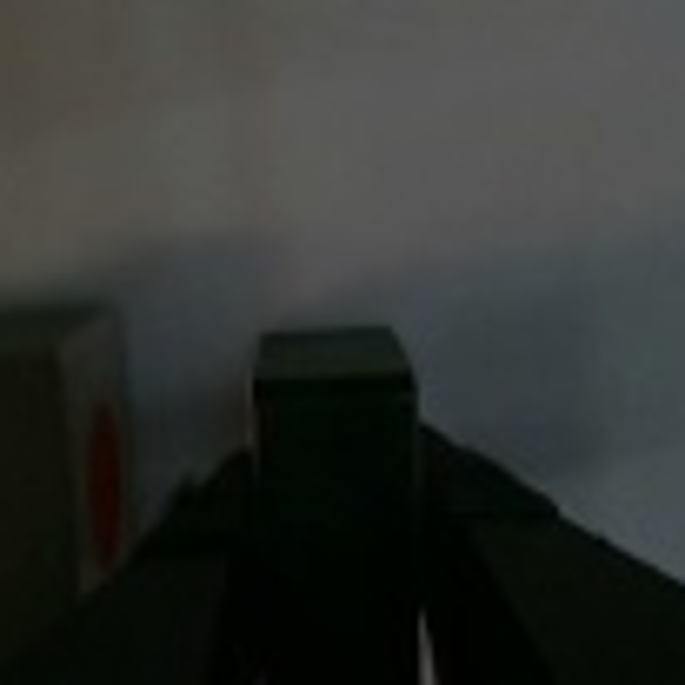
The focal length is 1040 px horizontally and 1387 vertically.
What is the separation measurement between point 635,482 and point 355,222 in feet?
0.172

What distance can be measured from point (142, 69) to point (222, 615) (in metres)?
0.072

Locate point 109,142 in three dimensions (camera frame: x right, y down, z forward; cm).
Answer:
(-3.5, -2.2, 15.3)

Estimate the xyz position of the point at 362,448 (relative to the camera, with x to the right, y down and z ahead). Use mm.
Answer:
(2, 9, 112)

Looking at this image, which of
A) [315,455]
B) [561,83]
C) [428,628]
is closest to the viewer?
[315,455]

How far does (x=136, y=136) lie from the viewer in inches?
6.04

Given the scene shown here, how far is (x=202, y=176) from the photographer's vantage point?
0.154m

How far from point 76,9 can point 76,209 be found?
0.022 meters

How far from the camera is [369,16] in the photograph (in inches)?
5.97

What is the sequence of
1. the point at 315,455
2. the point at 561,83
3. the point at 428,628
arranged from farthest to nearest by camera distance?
the point at 561,83 > the point at 428,628 > the point at 315,455

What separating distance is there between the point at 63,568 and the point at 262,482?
33 millimetres

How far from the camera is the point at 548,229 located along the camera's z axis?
0.512 feet

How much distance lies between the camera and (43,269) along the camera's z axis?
0.156 meters

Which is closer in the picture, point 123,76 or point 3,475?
point 3,475

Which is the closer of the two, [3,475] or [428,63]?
[3,475]

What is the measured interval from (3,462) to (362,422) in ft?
0.161

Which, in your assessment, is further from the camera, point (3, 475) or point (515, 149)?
point (515, 149)

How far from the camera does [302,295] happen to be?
15.7cm

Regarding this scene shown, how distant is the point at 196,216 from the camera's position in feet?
0.509

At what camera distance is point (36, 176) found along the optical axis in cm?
15.4

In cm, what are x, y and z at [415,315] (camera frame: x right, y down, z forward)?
(1.1, -0.3, 15.7)

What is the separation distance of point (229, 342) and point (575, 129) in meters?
0.056

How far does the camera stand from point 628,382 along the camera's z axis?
0.524 feet
